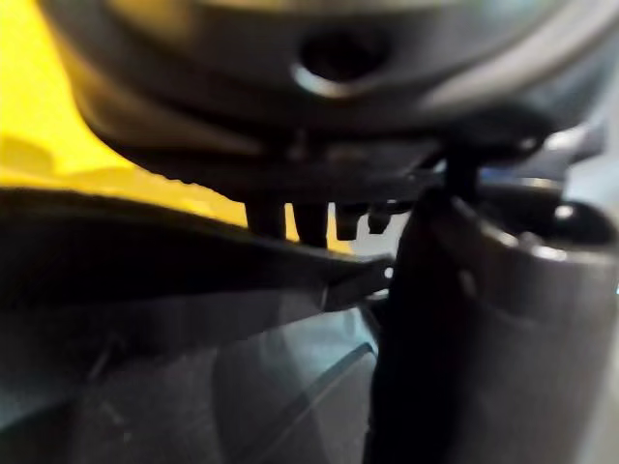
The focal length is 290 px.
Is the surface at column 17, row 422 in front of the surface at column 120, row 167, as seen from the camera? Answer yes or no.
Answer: yes
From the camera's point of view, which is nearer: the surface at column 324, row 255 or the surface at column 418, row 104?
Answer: surface at column 418, row 104
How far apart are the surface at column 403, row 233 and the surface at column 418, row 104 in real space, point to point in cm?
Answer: 2.7
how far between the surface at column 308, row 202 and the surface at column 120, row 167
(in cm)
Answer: 9.9
